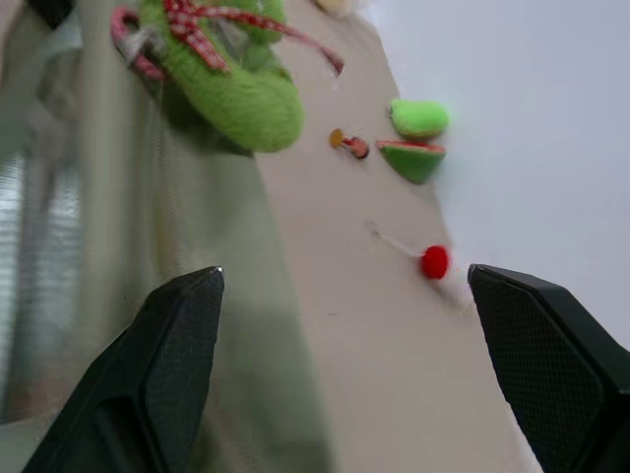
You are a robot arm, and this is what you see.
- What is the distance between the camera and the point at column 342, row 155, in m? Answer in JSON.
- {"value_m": 0.506}
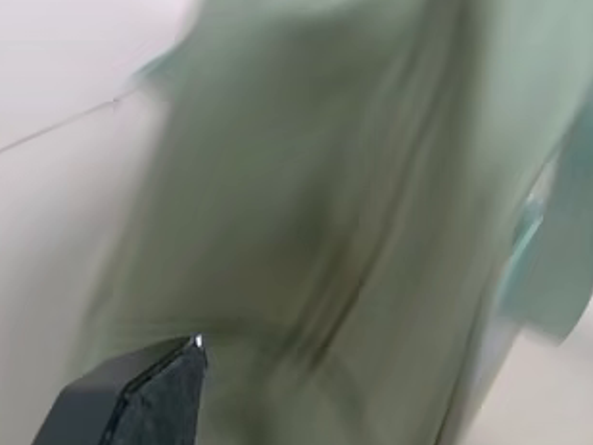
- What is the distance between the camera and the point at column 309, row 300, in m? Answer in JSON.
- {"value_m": 0.148}
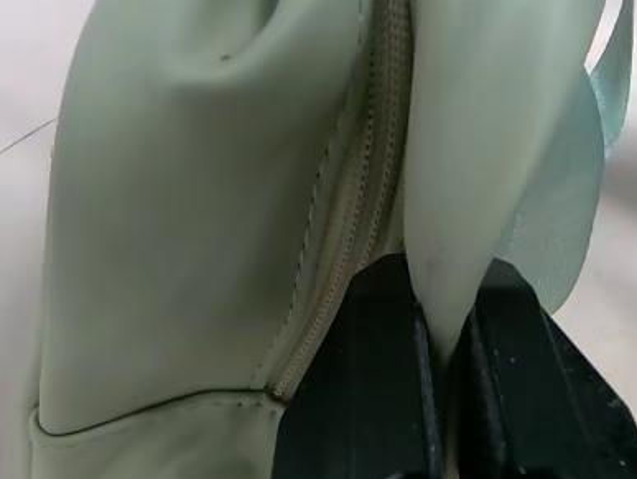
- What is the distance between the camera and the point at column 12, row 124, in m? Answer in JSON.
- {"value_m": 0.271}
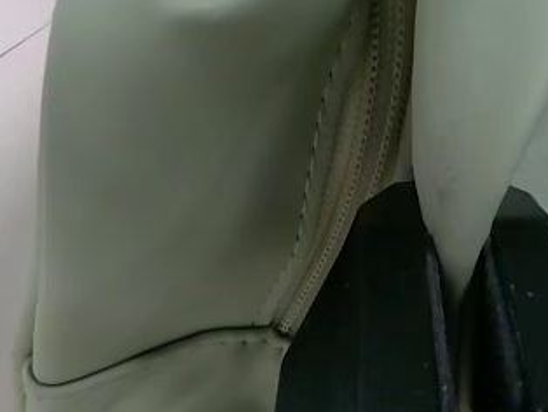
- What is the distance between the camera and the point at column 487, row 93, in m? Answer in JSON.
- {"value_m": 0.072}
